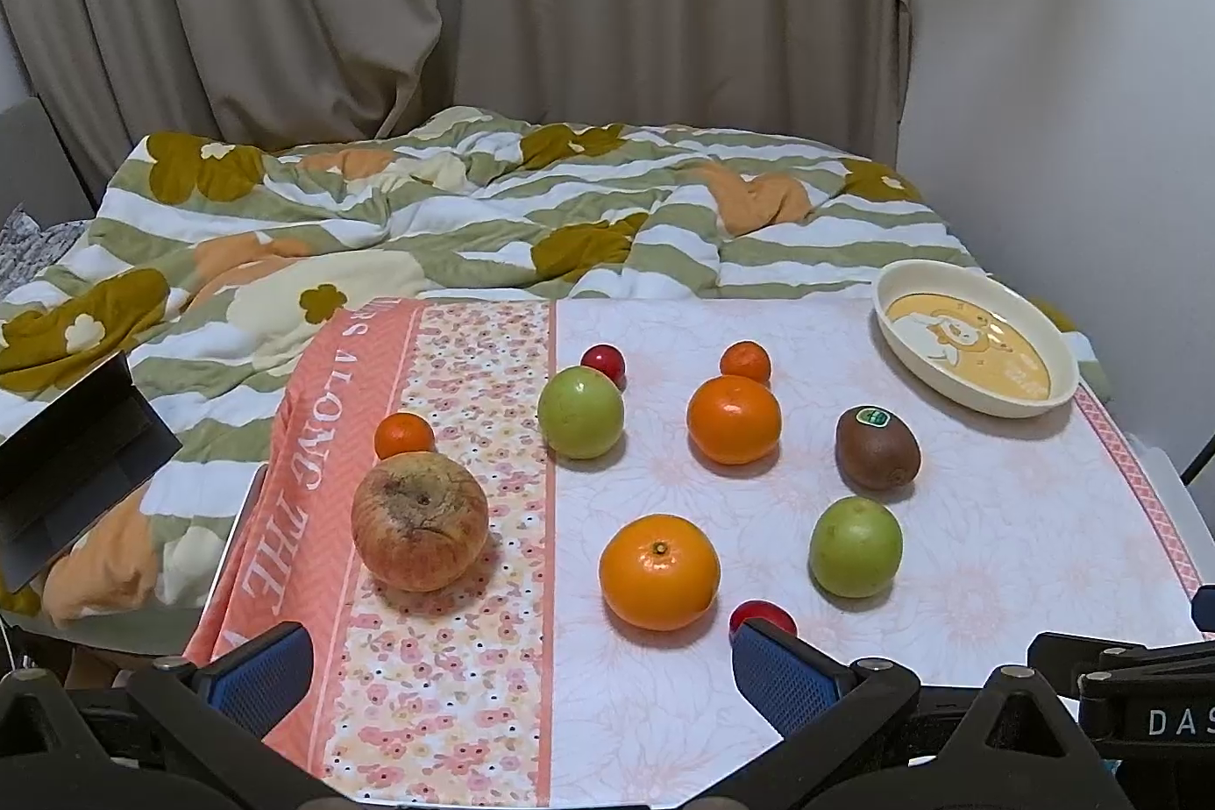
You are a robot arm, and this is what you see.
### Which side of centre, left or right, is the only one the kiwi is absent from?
Left.

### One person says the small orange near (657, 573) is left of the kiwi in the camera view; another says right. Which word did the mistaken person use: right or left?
Right.

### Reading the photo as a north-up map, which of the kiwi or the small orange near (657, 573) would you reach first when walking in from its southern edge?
The small orange.

